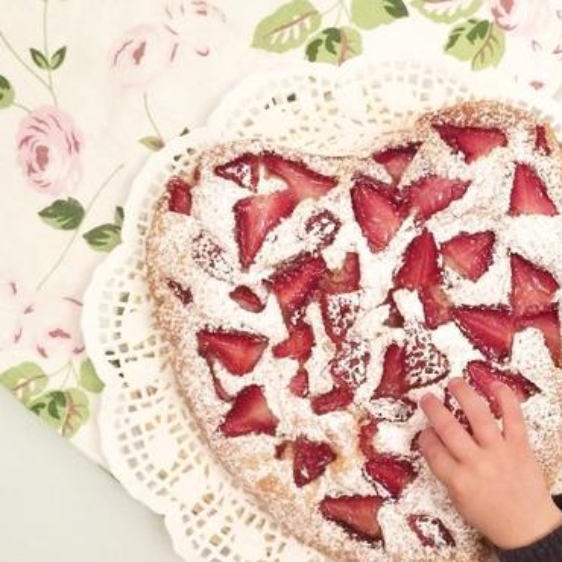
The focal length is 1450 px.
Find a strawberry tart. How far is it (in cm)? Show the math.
Location: (380, 321)
Opposite edges: (230, 471), (553, 134)
Apparent size = √((553 − 230)² + (471 − 134)²) = 467 px
Physical size ≈ 27.2 cm
Depth = focal length × physical size / apparent size = 1450 × 27.2 / 467 = 84.5 cm
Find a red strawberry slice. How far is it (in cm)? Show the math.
Location: (258, 221)
Opposite edges: (240, 263), (280, 192)
Apparent size = √((280 − 240)² + (263 − 192)²) = 81 px
Physical size ≈ 4.8 cm
Depth = focal length × physical size / apparent size = 1450 × 4.8 / 81 = 85.9 cm
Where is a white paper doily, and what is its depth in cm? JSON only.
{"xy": [173, 433], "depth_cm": 87.6}
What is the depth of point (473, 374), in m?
0.831
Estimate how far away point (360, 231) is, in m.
0.842
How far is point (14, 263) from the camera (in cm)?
89.0
